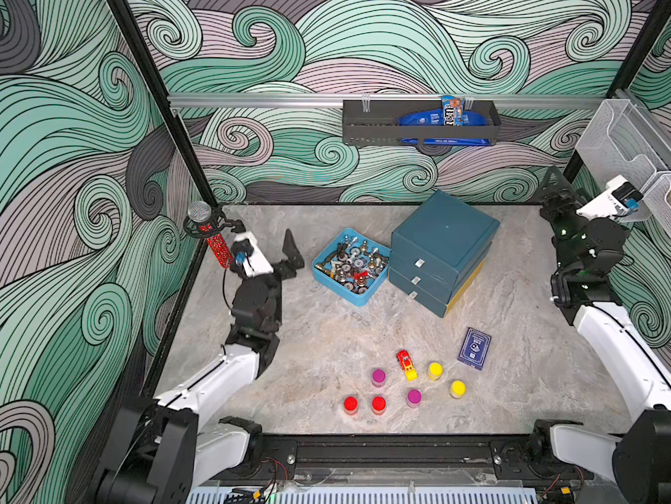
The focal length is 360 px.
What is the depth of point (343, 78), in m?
0.964
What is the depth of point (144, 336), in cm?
90.8
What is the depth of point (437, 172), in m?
1.197
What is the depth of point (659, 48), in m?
0.831
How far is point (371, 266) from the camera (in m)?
1.062
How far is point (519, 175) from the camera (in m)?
1.198
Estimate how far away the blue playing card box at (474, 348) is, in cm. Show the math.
Endpoints: (469, 365), (479, 330)
True span ≈ 9.2 cm
Span in pixels = √((479 - 469)² + (365 - 330)²) = 36 px
Depth = focal length × true span / span in pixels = 360 × 9.2 / 36 = 92.0 cm
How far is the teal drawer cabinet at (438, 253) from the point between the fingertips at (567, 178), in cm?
30.2
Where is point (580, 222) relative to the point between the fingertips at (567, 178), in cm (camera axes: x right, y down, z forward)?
-2.1, 9.0, -7.9
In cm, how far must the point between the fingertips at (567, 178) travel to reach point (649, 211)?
18.3
